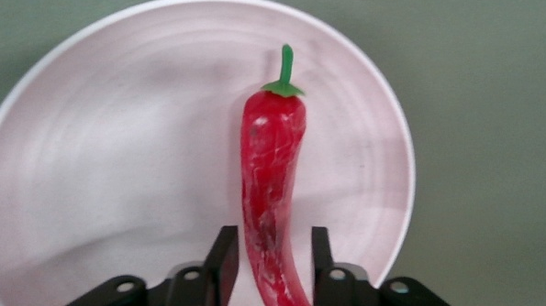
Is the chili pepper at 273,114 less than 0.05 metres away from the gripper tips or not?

Nope.

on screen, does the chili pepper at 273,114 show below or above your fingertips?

Above.

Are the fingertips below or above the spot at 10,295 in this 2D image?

Above.

